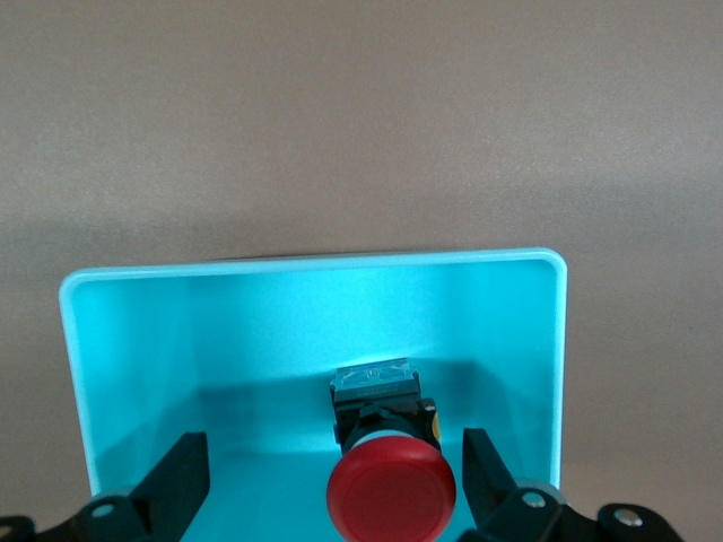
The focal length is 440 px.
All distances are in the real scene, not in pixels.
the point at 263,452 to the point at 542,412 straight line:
5.1 inches.
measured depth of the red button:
4.8 inches.
